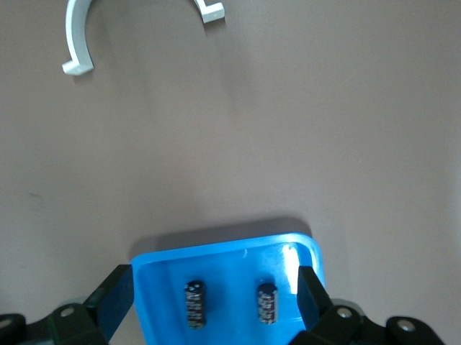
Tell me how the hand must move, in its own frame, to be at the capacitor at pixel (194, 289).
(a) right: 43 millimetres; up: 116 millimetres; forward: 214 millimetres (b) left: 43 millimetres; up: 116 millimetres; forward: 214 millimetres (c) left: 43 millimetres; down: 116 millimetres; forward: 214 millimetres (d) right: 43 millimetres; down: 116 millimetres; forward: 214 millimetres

(c) left: 43 millimetres; down: 116 millimetres; forward: 214 millimetres

